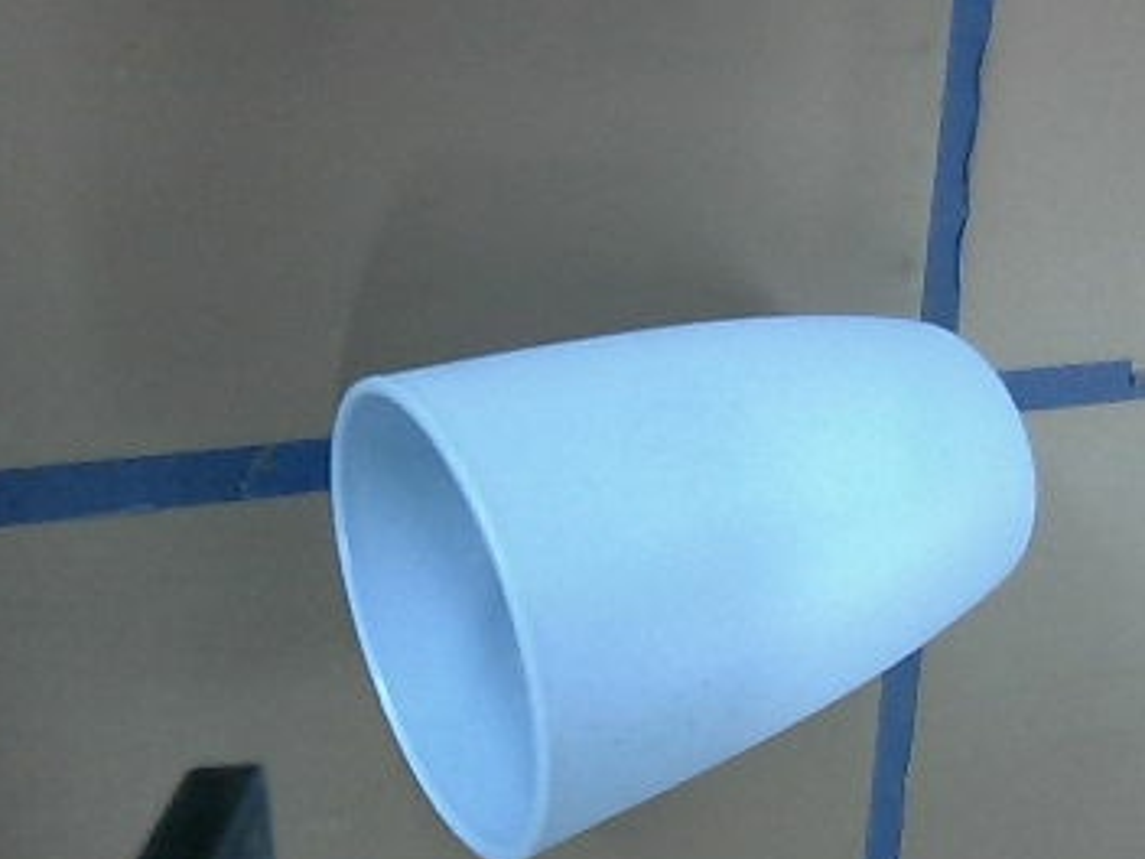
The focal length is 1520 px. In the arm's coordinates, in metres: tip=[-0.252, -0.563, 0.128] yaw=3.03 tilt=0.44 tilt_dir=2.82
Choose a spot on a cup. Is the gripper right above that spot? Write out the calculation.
Cup: at (629, 551)
Going straight down, the gripper lands at: (542, 616)
Error right in the image ≈ 0.015 m
Error up in the image ≈ 0.006 m
Image right, in the arm's axes = (cos(yaw), sin(yaw)) = (cos(3.03), sin(3.03)) = (-0.994, 0.111)
Image up, in the arm's axes = (-sin(yaw), cos(yaw)) = (-0.111, -0.994)
Move = error right × image right + error up × image up = 0.015 × (-0.994, 0.111) + 0.006 × (-0.111, -0.994) = (-0.016, -0.004) m
Goal = tip + move = (-0.252, -0.563) + (-0.016, -0.004) = (-0.268, -0.567) m
Length of the move = √((-0.016)² + (-0.004)²) = 0.016 m
Lined up (within 0.02 m)? 0.016 < 0.02, so yes
